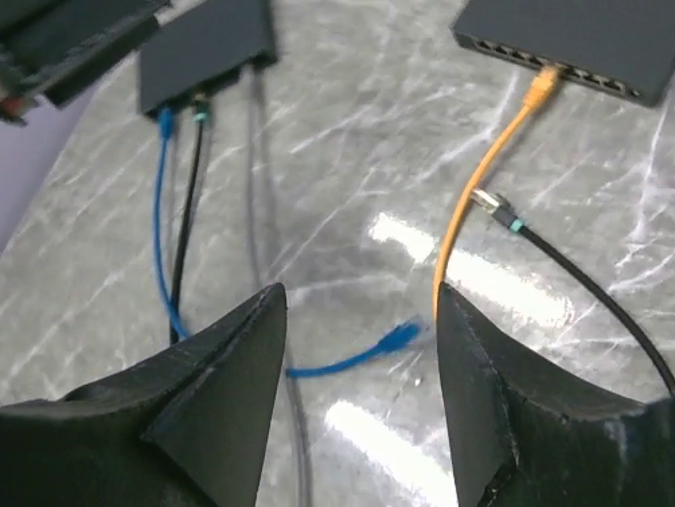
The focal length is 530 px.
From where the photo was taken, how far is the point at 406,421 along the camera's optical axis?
366 millimetres

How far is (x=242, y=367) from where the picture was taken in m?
0.11

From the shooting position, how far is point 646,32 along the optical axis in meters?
0.33

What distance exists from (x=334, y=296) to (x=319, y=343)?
3.8 centimetres

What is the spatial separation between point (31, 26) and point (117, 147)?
383mm

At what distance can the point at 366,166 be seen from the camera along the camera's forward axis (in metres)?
0.43

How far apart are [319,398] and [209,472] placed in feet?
1.06

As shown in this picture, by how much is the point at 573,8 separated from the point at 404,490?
35.2 centimetres

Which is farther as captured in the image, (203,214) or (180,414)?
(203,214)

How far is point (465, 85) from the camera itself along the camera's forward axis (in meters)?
0.41

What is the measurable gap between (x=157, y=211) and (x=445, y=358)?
44.2 cm

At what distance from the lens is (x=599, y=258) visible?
13.01 inches

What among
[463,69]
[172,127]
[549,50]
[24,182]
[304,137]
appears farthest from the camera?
[24,182]

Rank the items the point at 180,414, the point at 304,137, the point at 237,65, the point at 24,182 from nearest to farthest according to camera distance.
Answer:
the point at 180,414, the point at 304,137, the point at 237,65, the point at 24,182

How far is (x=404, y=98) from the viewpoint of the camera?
432 millimetres

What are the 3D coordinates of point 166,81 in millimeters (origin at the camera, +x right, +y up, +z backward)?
(-174, 176, -547)

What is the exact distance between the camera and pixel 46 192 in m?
0.63

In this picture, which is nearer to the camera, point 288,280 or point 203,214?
point 288,280

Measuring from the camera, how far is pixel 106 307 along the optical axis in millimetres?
536

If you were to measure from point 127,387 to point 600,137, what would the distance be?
0.35 meters

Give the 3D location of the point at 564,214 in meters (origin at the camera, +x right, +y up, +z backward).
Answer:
(0.154, 0.026, -0.348)

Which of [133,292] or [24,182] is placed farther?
[24,182]

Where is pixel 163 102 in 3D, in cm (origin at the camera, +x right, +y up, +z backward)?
(-17.5, 15.3, -54.3)
